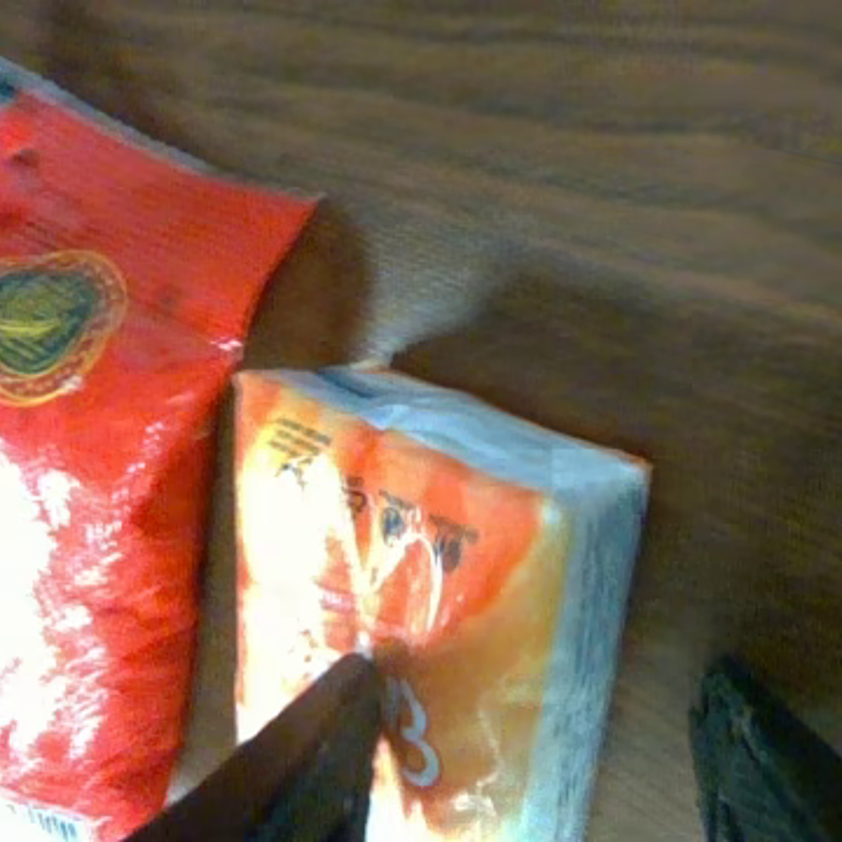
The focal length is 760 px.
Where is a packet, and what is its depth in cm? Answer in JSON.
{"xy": [440, 522], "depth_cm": 8.2}
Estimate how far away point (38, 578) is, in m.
0.130
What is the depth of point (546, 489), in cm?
7.9
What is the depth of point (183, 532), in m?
0.137
